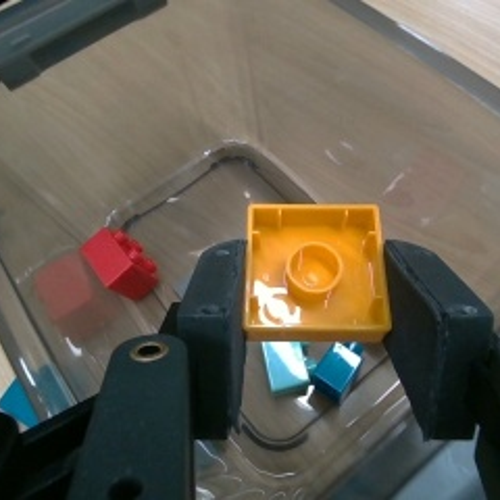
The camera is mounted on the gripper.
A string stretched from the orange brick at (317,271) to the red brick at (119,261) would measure 16.8 cm.
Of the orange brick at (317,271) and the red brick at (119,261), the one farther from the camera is the red brick.
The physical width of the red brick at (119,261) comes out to 2.8 cm.
